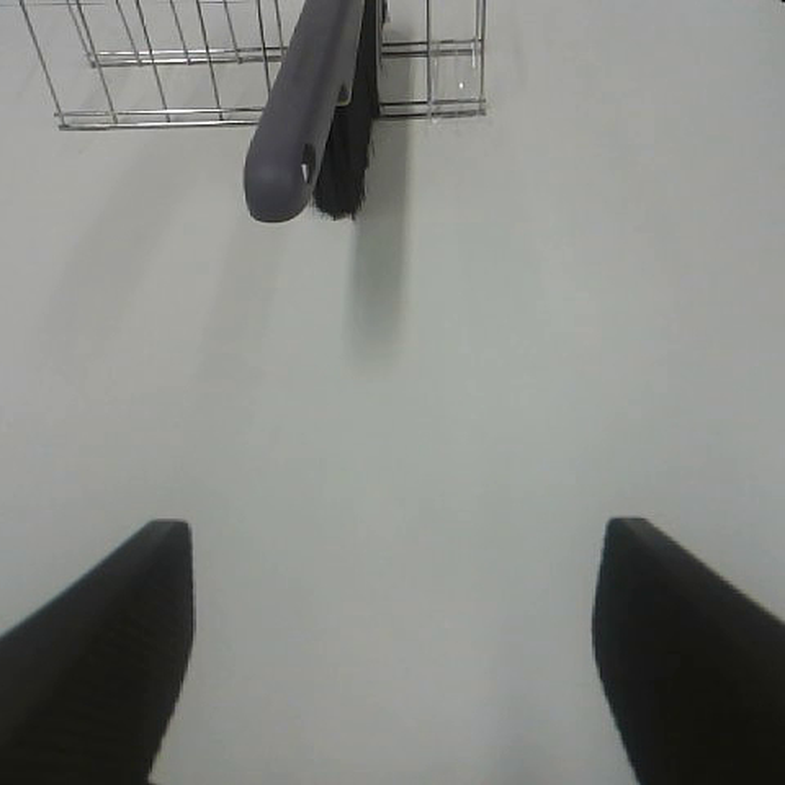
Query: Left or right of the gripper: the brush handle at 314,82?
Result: Left.
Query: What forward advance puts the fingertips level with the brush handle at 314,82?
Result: 11.6 in.
